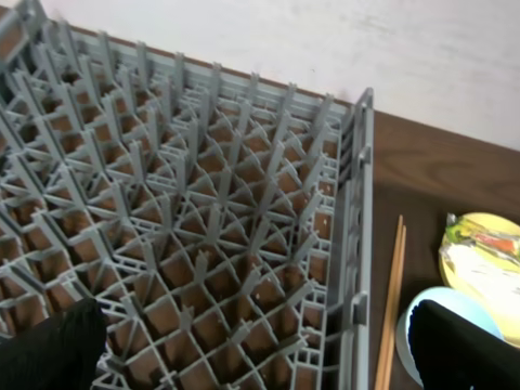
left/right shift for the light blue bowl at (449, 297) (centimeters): right: 23
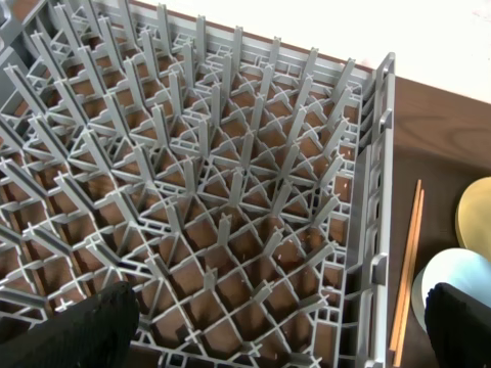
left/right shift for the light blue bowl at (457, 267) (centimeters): right: 22
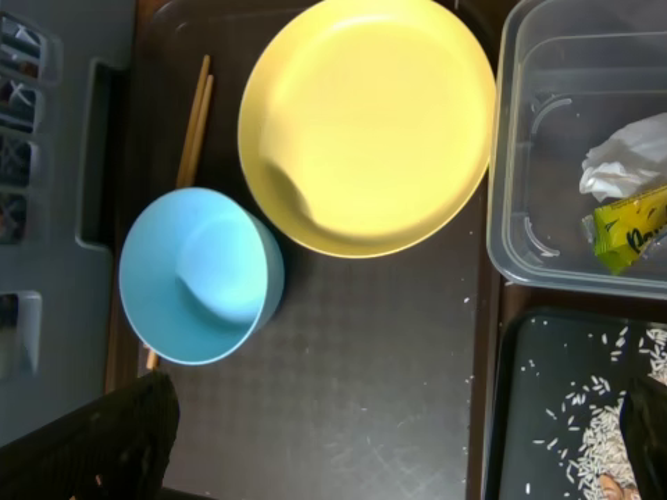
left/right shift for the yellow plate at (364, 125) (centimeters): left: 2
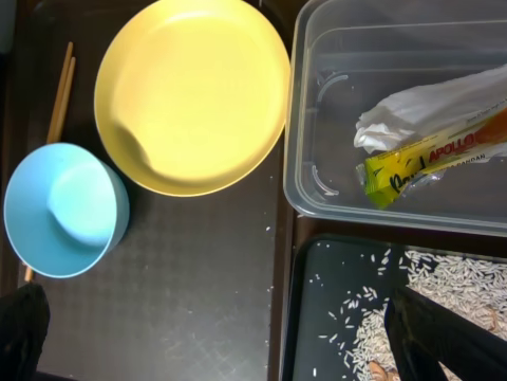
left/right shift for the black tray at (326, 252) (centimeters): right: 10
